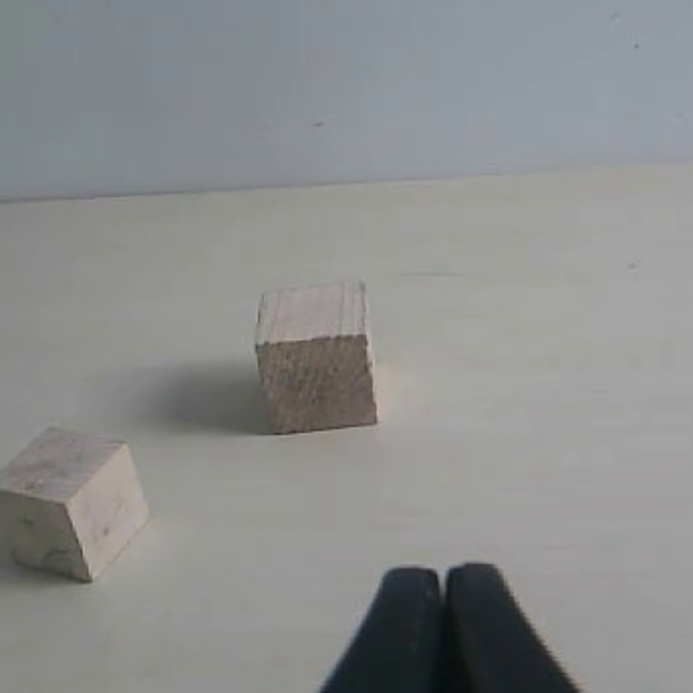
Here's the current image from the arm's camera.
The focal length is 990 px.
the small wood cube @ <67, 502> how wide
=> 0.06 metres
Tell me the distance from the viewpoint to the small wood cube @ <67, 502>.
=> 0.36 metres
